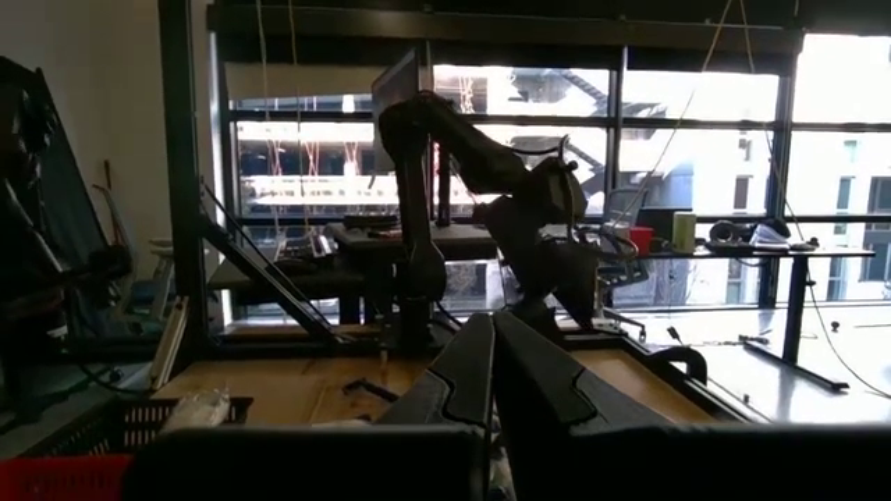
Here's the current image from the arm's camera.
**fingers to the red basket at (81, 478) how far
a: 42 cm b: 22 cm c: 12 cm d: 80 cm**
a: 42 cm

